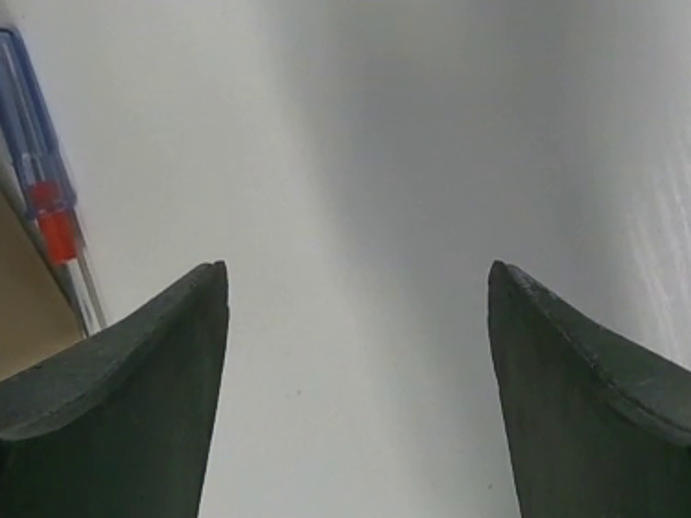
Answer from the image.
camera to point (516, 404) distance pls
124 mm
What's the z-distance of point (557, 166) from the camera?
241 mm
Estimate the camera's range to the table at pixel (354, 277).
293 mm
Is point (537, 412) less than 70 mm out from the lens? (Y/N)
N
Are the camera and point (117, 227) separated by more than 200 mm? (Y/N)
Y
Going by depth from the camera, is point (118, 388) the nearer one relative to point (389, 413)? (Y/N)
Y
If I'm looking through this camera, how far away is point (13, 330)?
348 mm
Roughly how far is the table at pixel (354, 277) from point (13, 330) in the actual scene?
172 mm
